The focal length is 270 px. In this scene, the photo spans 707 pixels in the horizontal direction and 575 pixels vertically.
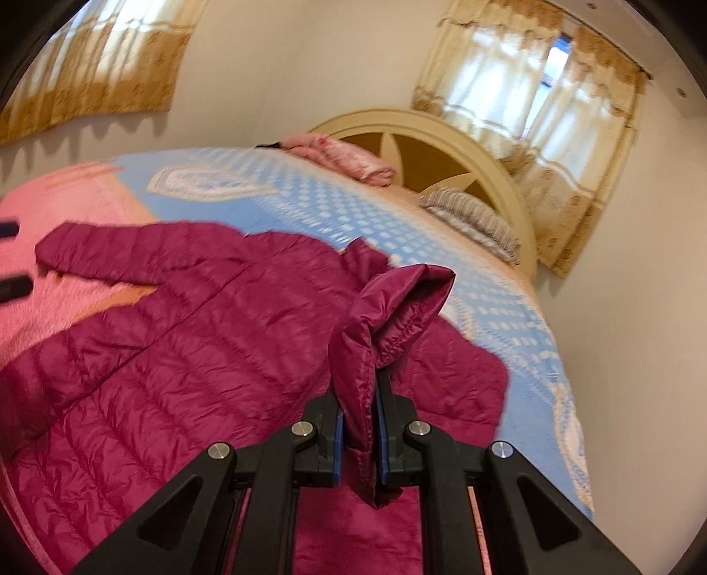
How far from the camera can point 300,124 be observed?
5.727ft

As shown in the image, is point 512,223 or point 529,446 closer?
point 529,446

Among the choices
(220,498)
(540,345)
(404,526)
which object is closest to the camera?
(220,498)

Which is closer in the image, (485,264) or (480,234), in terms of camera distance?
(485,264)

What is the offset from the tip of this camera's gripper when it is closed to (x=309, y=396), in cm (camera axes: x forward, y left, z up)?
(12.5, 4.7, -5.2)

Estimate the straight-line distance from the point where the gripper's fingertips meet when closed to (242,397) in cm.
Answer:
14.2

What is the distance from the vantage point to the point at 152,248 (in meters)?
0.31

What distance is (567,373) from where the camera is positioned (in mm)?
1460

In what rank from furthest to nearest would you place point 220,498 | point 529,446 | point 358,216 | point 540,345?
point 358,216
point 540,345
point 529,446
point 220,498

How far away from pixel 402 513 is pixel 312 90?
2.35 meters

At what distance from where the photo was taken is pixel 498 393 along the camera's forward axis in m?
0.33

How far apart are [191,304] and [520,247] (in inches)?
66.83

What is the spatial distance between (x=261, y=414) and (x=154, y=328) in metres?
0.14

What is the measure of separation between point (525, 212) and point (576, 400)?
3.994 feet

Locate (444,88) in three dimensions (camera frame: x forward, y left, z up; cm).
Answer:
(128.1, -57.5, 140.8)

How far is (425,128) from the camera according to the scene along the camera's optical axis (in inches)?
55.18

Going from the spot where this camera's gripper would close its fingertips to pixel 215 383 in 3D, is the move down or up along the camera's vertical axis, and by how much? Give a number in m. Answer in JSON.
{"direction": "down", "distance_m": 0.033}

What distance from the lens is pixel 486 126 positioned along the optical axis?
50.22 inches

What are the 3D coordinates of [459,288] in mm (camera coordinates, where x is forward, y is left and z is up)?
(679, -271, 43)

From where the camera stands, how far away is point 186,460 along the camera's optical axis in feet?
0.49

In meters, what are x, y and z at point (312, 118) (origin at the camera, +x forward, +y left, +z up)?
(1.695, 0.335, 1.416)

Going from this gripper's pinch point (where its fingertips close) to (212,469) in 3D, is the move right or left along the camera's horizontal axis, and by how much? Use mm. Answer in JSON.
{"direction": "left", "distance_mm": 36}

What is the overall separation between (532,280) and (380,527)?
1718 mm

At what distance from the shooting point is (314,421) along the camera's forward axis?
75 mm

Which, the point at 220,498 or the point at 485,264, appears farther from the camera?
the point at 485,264

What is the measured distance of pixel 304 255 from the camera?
432mm

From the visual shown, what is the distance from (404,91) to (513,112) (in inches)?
28.77
